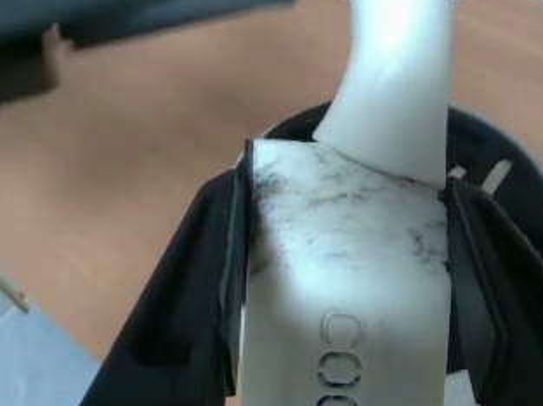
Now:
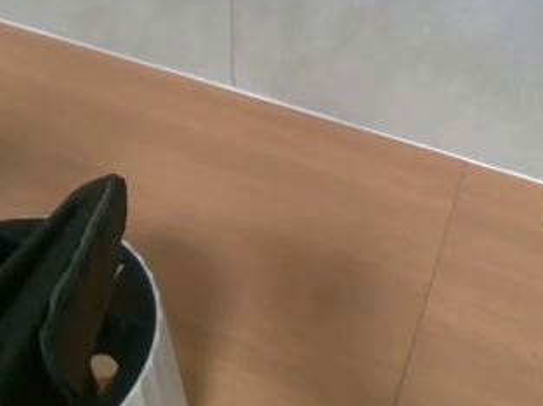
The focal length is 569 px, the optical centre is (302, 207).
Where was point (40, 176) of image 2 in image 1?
[317, 66]
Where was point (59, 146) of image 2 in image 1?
[334, 38]
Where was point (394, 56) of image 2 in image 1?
out of view
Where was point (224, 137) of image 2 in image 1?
[511, 42]
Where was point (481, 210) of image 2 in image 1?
out of view
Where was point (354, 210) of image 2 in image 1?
out of view
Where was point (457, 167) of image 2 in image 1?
out of view
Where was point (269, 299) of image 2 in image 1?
out of view
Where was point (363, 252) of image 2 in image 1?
out of view
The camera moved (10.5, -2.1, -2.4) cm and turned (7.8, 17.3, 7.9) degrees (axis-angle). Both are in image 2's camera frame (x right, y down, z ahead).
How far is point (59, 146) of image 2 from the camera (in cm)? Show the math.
Match in image 1: (334, 38)
Lens distortion: small
With the camera's turn undone = (334, 38) rotated by (-7.8, -17.3, -7.9) degrees = (143, 125)
Disparity in x = 143 - 59 = 84 px
Pixels from centre = 143 - 302 = -159 px
Depth = (focal length * move right - pixels from centre * move ahead) / disparity = (569 * 10.5 - (-159) * (-2.4)) / 84 = (5974.5 - 381.6) / 84 = 5592.9 / 84 = 66.6 cm
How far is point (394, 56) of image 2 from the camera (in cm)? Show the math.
Match in image 1: out of view, so can't triangulate
Depth ~ 63.1 cm
